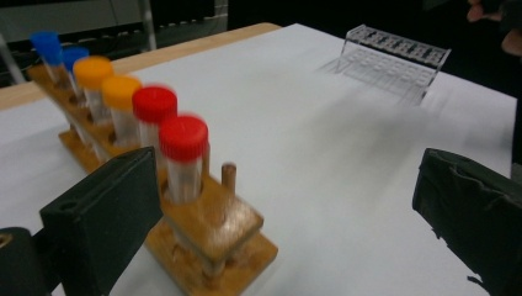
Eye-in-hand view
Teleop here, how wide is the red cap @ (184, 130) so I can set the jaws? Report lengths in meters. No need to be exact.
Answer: It measures about 0.02 meters.
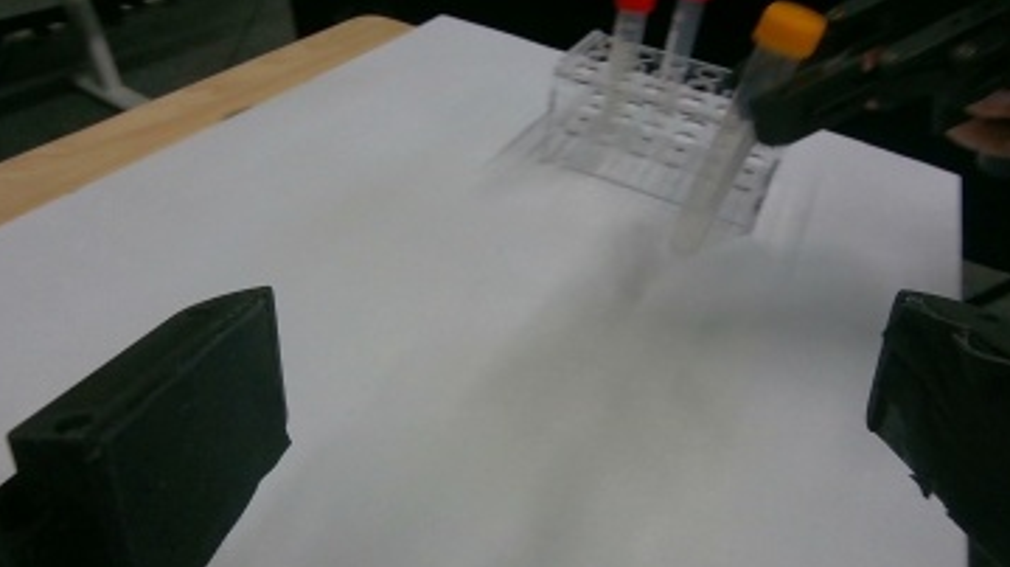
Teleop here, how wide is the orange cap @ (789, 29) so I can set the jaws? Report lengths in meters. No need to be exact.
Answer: It measures about 0.02 meters.
